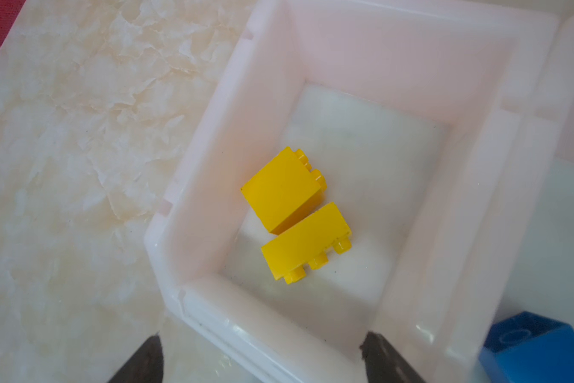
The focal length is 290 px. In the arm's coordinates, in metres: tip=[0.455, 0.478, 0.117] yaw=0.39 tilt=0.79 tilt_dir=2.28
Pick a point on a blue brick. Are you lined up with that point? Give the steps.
Blue brick: at (559, 381)
Spot straight below the gripper: (303, 314)
Error right in the image ≈ 0.107 m
Error up in the image ≈ -0.017 m
Image right, in the arm's axes = (cos(yaw), sin(yaw)) = (cos(0.39), sin(0.39)) = (0.925, 0.380)
Image up, in the arm's axes = (-sin(yaw), cos(yaw)) = (-0.380, 0.925)
Move = error right × image right + error up × image up = 0.107 × (0.925, 0.380) + (-0.017) × (-0.380, 0.925) = (0.105, 0.025) m
New position = tip + move = (0.455, 0.478) + (0.105, 0.025) = (0.560, 0.503) m
Distance to move = √(0.105² + 0.025²) = 0.108 m
Lined up (within 0.02 m)? 0.108 ≥ 0.02, so no
